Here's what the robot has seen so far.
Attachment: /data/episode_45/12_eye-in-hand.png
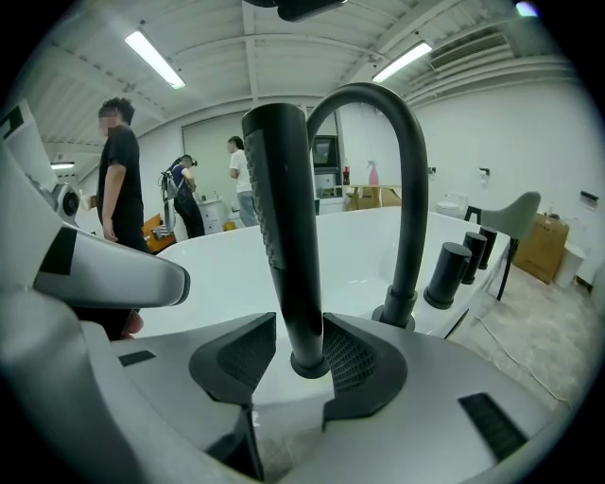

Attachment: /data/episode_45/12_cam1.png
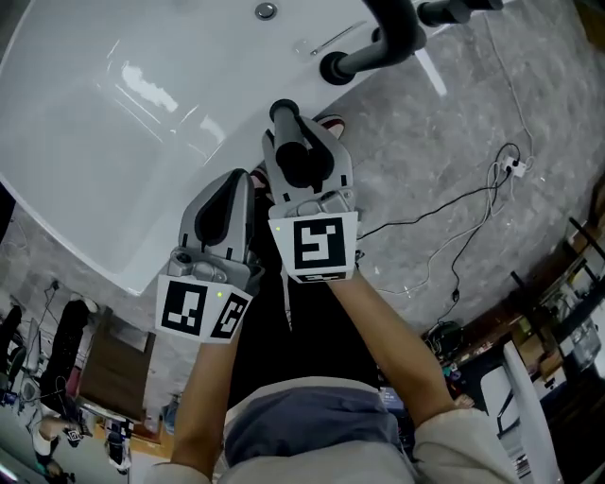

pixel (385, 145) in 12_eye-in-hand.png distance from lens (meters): 2.73
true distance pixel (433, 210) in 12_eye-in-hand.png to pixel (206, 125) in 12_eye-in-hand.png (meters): 4.88
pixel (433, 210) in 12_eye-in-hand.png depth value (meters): 2.28
